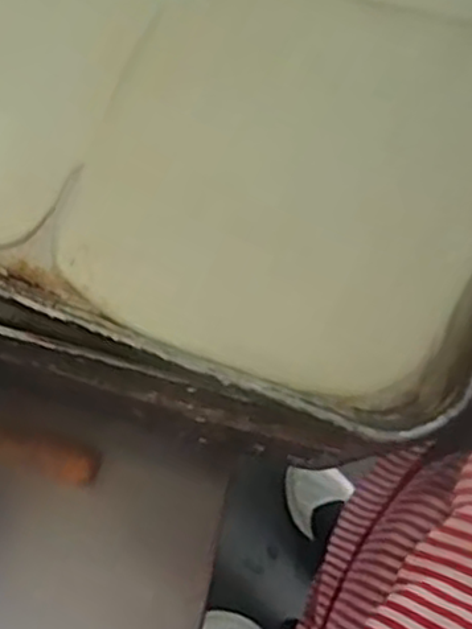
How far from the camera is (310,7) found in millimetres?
421

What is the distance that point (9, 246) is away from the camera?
382mm

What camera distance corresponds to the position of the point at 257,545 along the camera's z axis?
50.71 inches

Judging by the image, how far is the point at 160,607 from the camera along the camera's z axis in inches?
30.86

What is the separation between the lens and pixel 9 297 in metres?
0.352

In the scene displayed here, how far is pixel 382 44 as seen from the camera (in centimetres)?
42.2

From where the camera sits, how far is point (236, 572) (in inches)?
49.38
